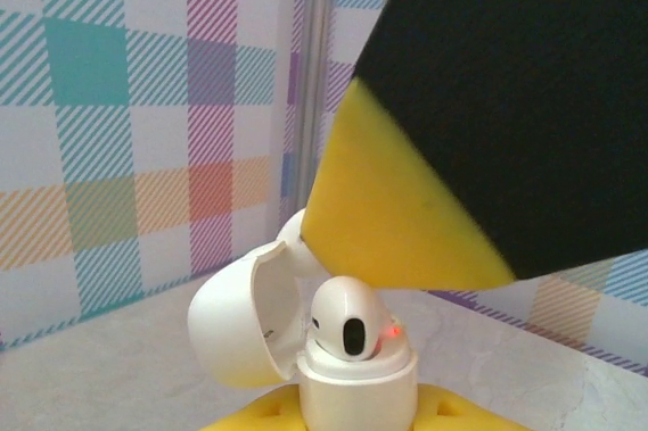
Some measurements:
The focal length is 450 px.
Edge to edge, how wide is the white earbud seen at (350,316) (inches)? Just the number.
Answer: 0.5
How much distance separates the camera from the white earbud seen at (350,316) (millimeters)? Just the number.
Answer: 69
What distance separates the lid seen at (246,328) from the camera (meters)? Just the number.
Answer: 0.066
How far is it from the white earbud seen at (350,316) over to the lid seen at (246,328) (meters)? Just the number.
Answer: 0.016
